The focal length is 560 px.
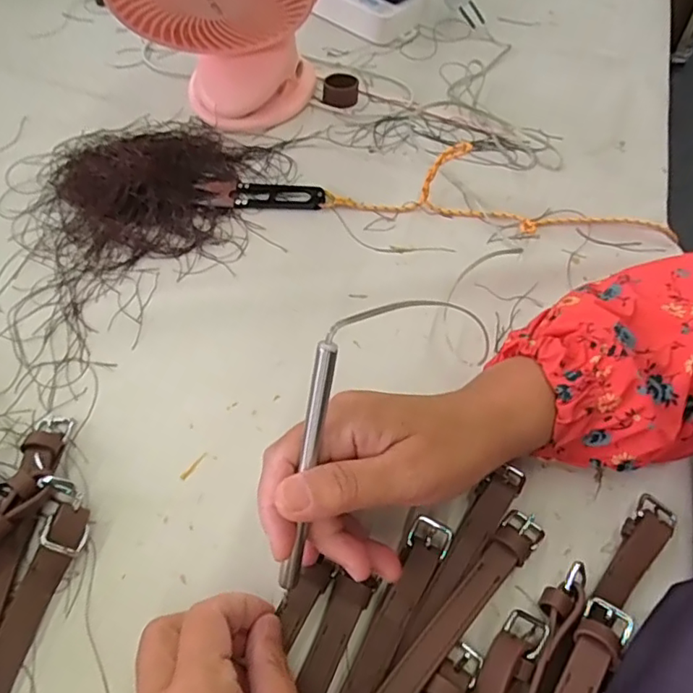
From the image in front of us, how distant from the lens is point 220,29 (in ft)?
1.34

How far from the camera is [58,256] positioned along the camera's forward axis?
39.6cm

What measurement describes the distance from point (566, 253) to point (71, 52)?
1.525 ft

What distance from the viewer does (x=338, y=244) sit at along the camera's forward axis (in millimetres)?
415

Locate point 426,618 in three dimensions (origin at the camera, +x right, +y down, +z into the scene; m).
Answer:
(0.040, 0.136, 0.281)

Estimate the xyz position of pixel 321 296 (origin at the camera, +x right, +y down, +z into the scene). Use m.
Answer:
(-0.017, -0.034, 0.389)

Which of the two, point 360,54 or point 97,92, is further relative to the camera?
point 360,54

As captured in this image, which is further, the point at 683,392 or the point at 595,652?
the point at 683,392

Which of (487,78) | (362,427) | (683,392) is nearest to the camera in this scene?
(362,427)

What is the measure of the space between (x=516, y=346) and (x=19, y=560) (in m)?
0.29

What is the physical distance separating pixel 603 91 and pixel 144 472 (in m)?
0.52

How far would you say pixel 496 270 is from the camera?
15.42 inches

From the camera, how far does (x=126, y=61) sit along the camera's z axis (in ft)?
1.65

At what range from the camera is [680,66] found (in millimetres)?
1726

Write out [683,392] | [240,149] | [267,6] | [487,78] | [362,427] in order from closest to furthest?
[362,427]
[683,392]
[267,6]
[240,149]
[487,78]

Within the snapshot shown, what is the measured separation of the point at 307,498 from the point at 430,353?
0.533 ft

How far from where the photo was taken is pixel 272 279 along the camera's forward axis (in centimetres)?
39.2

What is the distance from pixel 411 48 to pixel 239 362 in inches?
14.76

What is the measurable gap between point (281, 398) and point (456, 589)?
149 mm

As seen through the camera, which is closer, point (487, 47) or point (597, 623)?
point (597, 623)

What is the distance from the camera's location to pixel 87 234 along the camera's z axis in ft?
1.32

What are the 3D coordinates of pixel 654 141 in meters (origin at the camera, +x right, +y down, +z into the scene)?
(0.270, -0.180, 0.492)

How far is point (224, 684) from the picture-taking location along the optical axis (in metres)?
0.21
